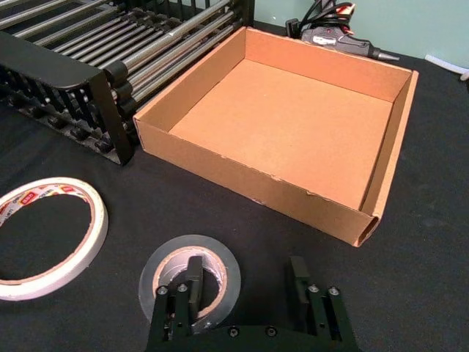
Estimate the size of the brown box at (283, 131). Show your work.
Real size: about 20.2 cm
Edge pixels: (155, 97), (396, 161)
Apparent size = sqrt((396 - 155)^2 + (161 - 97)^2) = 249 px
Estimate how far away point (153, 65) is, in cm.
24.6
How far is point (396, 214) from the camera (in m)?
0.228
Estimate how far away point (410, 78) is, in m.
0.282
